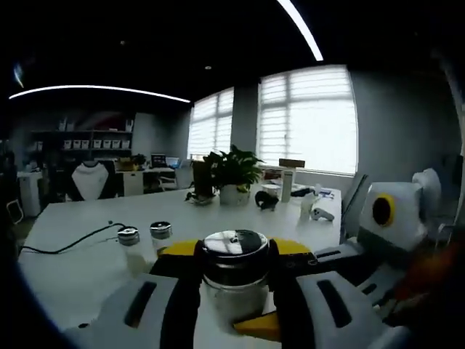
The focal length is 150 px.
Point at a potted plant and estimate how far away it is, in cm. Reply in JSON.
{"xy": [235, 171], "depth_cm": 90.6}
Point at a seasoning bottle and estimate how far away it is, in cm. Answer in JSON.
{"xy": [160, 229], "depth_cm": 30.3}
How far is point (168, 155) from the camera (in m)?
5.024
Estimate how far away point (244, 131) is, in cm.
286.3
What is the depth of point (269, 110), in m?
2.554
